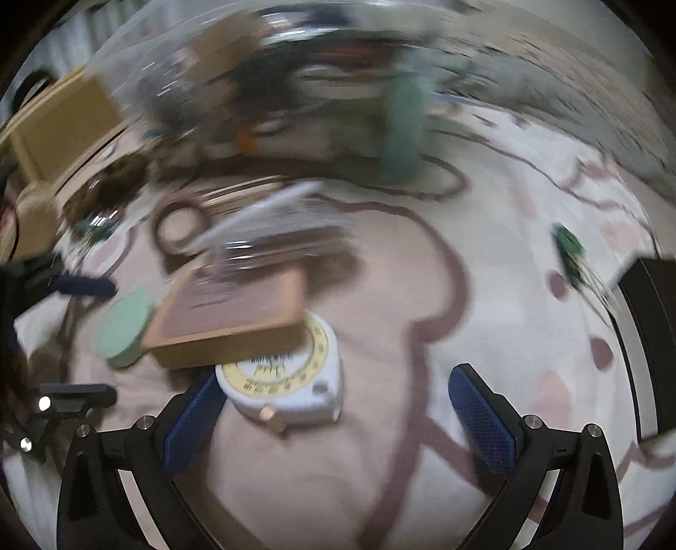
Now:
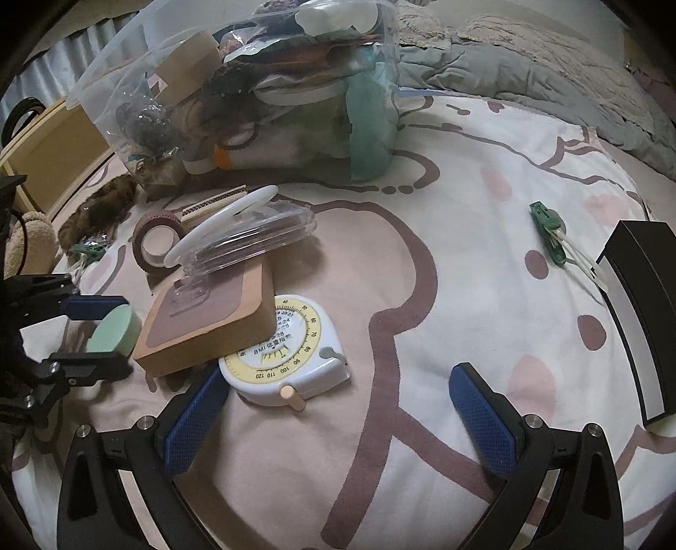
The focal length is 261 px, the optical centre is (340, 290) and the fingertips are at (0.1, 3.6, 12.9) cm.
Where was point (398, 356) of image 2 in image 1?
[429, 363]
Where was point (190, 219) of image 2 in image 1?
[211, 206]
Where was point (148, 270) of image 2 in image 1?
[164, 256]
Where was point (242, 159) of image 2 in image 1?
[270, 147]
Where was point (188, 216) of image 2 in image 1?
[209, 202]
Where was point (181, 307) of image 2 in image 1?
[202, 300]
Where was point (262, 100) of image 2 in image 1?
[300, 89]
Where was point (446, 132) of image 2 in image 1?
[473, 142]
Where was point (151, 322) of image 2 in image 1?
[167, 310]
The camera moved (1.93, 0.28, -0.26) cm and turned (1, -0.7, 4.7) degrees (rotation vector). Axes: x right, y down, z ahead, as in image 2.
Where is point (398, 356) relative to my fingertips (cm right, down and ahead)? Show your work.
Match in image 1: (429, 363)
Lens distortion: too large to triangulate
Depth ≈ 10.5 cm
Right of the camera = (x − centre x) × depth ÷ focal length = (398 − 340) × 10.5 ÷ 261 = 2.3 cm
Down from the camera = (y − centre y) × depth ÷ focal length = (356 − 290) × 10.5 ÷ 261 = 2.7 cm
From the fingertips = (right, down, depth) − fingertips = (2.3, 2.7, 10.5) − (0.1, 3.6, 12.9) = (2.2, -0.9, -2.4) cm
Between the fingers? maybe
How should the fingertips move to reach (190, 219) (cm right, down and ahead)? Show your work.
Match in image 1: (211, 206)
Lens distortion: too large to triangulate
Depth ≈ 16.2 cm
Right of the camera ≈ -10.9 cm
Down from the camera ≈ -5.2 cm
From the fingertips = (right, down, depth) − fingertips = (-10.9, -5.2, 16.2) − (0.1, 3.6, 12.9) = (-11.0, -8.8, 3.3) cm
Between the fingers? no
